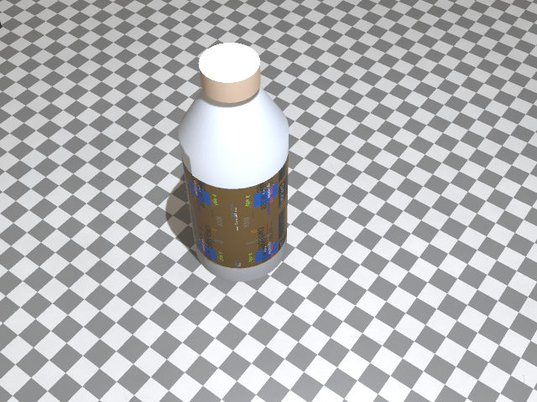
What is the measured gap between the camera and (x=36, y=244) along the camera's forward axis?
1.525 feet

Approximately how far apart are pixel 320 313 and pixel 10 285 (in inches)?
7.61

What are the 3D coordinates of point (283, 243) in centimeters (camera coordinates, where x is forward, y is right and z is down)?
(44.4, 0.9, 2.6)

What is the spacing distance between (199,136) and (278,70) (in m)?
0.224

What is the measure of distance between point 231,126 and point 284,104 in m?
0.197

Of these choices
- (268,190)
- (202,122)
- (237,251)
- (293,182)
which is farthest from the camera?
(293,182)

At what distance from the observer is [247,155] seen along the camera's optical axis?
36.3cm

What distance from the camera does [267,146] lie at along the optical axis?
0.367 m

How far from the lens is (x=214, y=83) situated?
0.341 m

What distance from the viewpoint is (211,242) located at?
0.420 meters

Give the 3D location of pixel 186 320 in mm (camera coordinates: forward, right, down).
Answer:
(428, -49, 72)

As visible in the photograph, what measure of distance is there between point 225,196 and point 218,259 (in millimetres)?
63

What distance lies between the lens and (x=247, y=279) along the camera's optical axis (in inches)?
17.49

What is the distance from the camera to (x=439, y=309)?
0.432m

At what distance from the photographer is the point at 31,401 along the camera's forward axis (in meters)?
0.397

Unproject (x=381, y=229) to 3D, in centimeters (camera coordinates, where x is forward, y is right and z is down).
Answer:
(47.1, 7.4, 1.9)

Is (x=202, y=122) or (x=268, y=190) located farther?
(x=268, y=190)

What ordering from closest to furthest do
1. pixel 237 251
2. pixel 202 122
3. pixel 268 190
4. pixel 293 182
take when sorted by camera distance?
pixel 202 122 < pixel 268 190 < pixel 237 251 < pixel 293 182

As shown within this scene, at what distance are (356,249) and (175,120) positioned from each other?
174 millimetres

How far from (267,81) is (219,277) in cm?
18.7

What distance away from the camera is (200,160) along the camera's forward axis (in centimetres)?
36.7

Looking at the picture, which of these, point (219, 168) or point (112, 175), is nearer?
point (219, 168)
